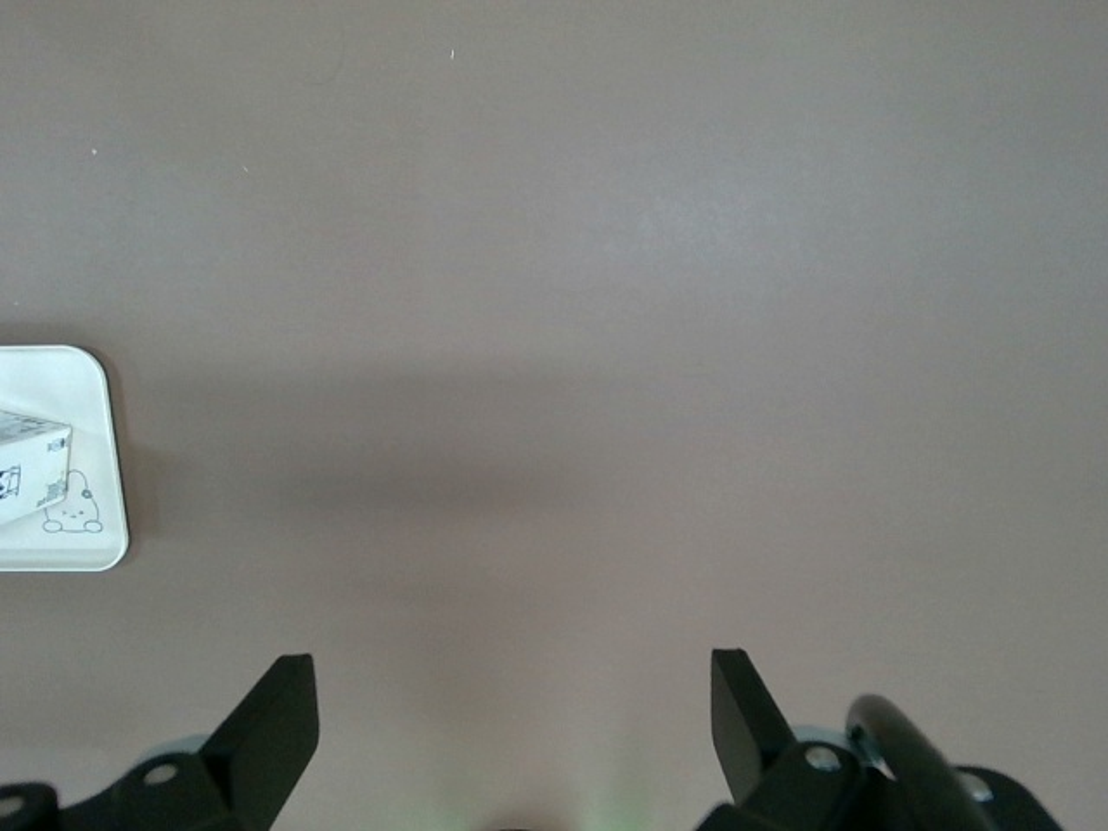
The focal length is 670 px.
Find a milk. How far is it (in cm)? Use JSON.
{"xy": [26, 457], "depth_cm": 58.1}
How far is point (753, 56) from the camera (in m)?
0.542
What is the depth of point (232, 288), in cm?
59.9
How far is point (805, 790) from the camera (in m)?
0.100
